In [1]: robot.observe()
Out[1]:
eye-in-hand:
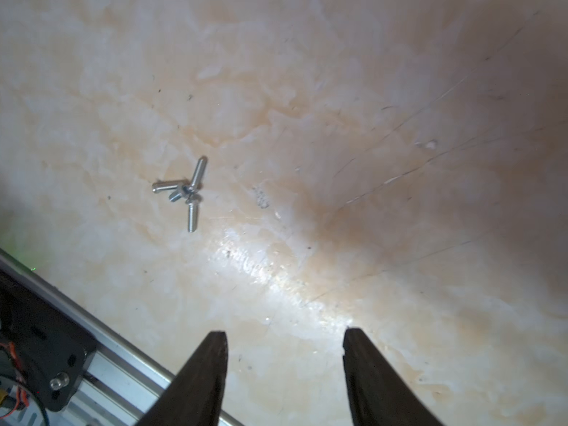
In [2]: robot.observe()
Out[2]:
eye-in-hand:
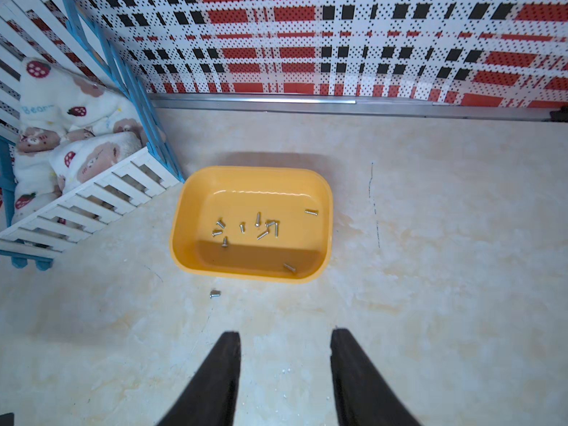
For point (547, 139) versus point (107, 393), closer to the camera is point (107, 393).
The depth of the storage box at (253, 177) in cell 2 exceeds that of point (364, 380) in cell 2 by 34.4 cm.
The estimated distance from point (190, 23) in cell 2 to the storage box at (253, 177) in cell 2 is 28.7 cm.
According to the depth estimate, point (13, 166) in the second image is 46.6 cm from the camera.
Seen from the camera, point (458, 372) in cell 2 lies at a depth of 33.8 cm.
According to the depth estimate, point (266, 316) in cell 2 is 38.6 cm from the camera.
